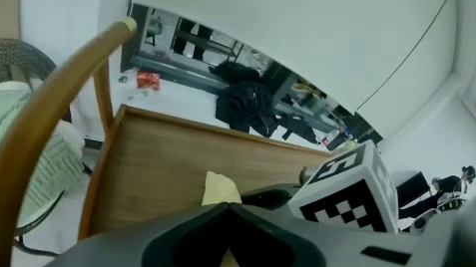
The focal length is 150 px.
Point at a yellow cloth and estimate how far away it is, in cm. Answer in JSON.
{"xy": [220, 190], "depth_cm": 21.0}
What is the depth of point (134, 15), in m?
0.51
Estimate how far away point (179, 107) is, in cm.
70.8
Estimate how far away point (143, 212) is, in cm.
16.2
